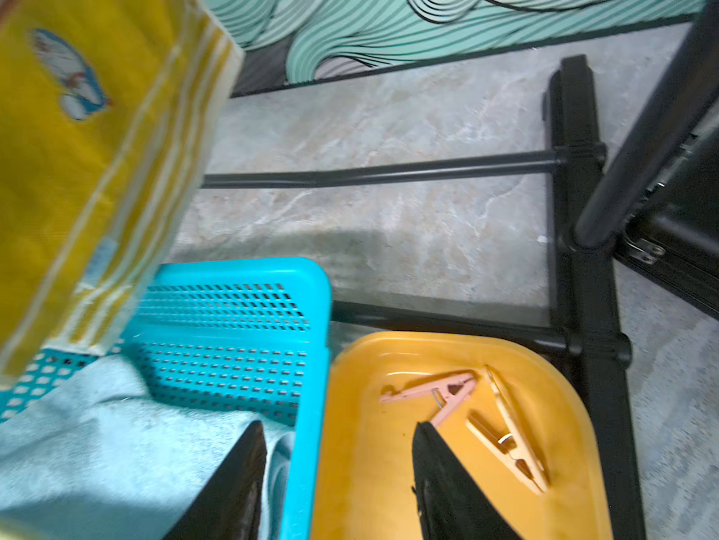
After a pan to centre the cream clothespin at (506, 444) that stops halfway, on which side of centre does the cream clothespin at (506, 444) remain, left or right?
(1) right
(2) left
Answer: (1)
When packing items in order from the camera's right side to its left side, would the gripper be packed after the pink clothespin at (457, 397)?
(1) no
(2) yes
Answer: (2)
